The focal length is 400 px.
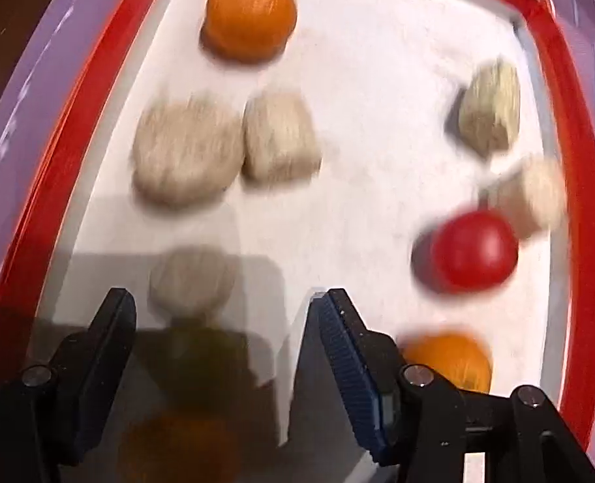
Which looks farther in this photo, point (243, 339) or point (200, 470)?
point (243, 339)

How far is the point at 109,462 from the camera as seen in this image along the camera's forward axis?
0.109 meters

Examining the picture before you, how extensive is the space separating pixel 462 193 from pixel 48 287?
0.519 ft

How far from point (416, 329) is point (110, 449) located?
0.112 metres

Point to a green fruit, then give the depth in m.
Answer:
(195, 364), 0.102 m

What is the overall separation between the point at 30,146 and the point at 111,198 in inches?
2.09

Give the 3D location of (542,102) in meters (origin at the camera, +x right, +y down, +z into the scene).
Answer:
(0.134, -0.067, 0.176)

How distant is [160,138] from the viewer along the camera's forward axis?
109 millimetres

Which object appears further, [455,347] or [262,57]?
[262,57]

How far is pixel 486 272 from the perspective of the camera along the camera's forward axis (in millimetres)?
123

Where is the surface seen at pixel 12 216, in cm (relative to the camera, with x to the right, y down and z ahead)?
(-11.6, -0.7, 13.4)

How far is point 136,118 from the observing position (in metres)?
0.137

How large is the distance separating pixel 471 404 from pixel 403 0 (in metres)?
0.187

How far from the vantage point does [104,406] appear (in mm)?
77

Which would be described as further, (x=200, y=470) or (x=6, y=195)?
(x=6, y=195)

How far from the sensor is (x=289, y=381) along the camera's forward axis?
12.6 centimetres

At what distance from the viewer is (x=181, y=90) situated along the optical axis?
142 mm

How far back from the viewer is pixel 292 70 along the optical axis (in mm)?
153

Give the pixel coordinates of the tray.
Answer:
(577, 171)
